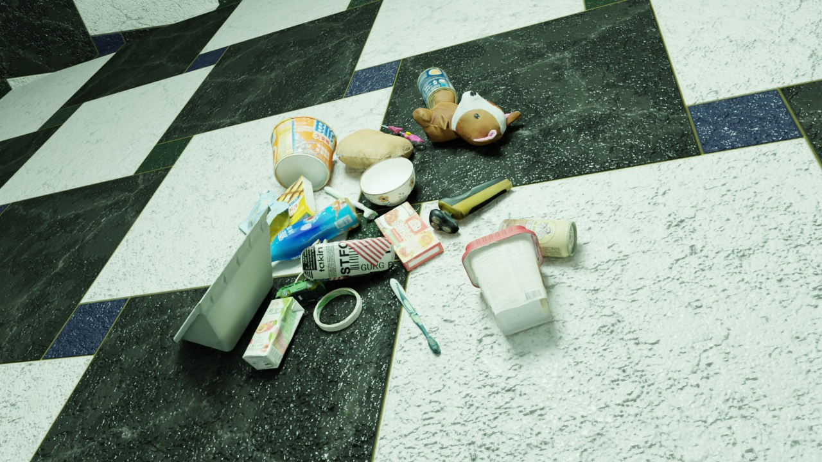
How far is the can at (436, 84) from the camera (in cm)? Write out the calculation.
Edges: (438, 67), (453, 102)
Physical size ≈ 8.9 cm
Size in the image = √((453 − 438)² + (102 − 67)²) = 38 px
Focal length ≈ 590 px
Distance from the camera = focal length × physical size / size in the image = 590 × 8.9 / 38 = 138.2 cm
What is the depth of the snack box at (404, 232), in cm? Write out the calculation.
Edges: (392, 209), (427, 260)
Physical size ≈ 11.4 cm
Size in the image = √((427 − 392)² + (260 − 209)²) = 62 px
Distance from the camera = focal length × physical size / size in the image = 590 × 11.4 / 62 = 108.5 cm
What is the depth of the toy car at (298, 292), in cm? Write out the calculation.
Edges: (276, 298), (320, 282)
Physical size ≈ 8.3 cm
Size in the image = √((320 − 276)² + (298 − 282)²) = 47 px
Distance from the camera = focal length × physical size / size in the image = 590 × 8.3 / 47 = 104.2 cm
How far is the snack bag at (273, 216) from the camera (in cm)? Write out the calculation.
Edges: (273, 193), (244, 234)
Physical size ≈ 10.7 cm
Size in the image = √((273 − 244)² + (234 − 193)²) = 50 px
Distance from the camera = focal length × physical size / size in the image = 590 × 10.7 / 50 = 126.3 cm
